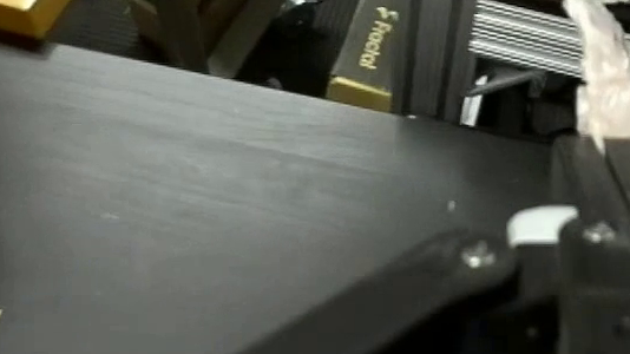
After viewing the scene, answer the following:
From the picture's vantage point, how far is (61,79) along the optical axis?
562 millimetres

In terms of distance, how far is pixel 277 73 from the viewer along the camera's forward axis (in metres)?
1.459

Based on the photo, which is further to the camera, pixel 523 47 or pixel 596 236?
pixel 523 47

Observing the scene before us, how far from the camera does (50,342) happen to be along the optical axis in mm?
471

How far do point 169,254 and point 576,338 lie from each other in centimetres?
41.4

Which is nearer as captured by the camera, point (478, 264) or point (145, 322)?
point (478, 264)

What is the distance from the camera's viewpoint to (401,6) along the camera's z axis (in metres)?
0.545

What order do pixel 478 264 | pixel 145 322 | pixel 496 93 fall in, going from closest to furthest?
pixel 478 264, pixel 145 322, pixel 496 93

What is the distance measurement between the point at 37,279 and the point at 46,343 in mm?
38

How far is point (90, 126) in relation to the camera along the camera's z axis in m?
0.540

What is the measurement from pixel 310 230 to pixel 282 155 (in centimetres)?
5.4

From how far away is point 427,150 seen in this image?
0.525 metres

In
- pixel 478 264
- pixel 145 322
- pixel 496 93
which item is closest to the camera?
pixel 478 264

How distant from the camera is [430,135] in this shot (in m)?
0.532

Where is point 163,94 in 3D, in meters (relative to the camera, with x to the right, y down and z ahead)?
(-0.092, -0.052, 0.551)

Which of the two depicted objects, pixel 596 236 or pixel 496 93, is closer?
pixel 596 236

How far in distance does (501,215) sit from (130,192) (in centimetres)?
21.3

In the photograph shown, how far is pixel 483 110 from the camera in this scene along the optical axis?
57.5cm

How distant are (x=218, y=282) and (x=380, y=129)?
13.4 cm

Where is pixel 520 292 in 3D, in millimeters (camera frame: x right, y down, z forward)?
(29, 16, 121)

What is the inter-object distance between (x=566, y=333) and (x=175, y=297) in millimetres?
400

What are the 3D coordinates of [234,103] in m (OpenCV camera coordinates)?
(-0.049, -0.046, 0.546)

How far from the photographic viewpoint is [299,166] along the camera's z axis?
52.0 cm
